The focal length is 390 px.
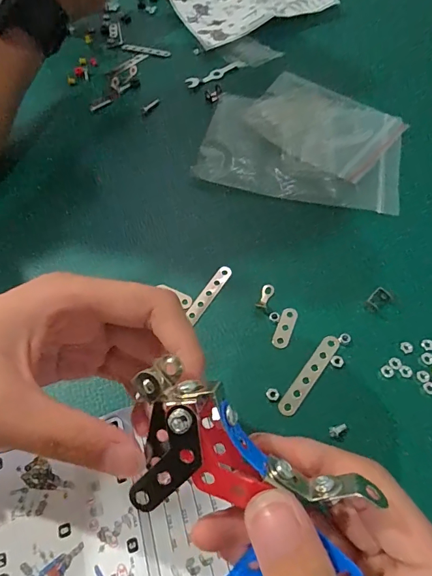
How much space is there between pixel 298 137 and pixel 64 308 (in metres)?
0.260

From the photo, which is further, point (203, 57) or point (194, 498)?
point (203, 57)

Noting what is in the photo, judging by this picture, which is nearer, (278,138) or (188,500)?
(188,500)

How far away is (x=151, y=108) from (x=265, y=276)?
0.705 ft

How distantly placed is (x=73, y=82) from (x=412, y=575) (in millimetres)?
465

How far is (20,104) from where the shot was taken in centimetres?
33.8

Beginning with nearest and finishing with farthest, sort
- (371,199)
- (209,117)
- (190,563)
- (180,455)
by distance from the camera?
(180,455) < (190,563) < (371,199) < (209,117)

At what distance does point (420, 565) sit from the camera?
0.380 feet

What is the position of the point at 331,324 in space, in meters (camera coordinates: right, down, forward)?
(0.075, 0.024, 0.255)

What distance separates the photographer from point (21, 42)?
12.22 inches

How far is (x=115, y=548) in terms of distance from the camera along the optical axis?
0.637 feet

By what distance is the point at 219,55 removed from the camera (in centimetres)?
41.3

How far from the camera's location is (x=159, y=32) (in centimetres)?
44.5

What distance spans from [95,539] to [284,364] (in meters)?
0.138

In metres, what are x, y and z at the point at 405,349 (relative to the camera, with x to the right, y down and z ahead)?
(0.117, 0.038, 0.242)

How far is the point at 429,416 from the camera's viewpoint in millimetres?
222

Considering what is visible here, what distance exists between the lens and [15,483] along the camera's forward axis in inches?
8.33

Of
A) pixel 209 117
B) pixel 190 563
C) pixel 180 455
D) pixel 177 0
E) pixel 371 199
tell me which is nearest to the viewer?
pixel 180 455

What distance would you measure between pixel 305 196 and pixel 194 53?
22.7 cm

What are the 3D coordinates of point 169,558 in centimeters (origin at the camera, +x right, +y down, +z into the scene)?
(-2.2, 13.1, 19.0)

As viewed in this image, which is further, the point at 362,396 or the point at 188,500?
the point at 362,396

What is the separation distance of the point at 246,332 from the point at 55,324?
13.8cm

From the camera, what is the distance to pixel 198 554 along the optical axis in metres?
0.191
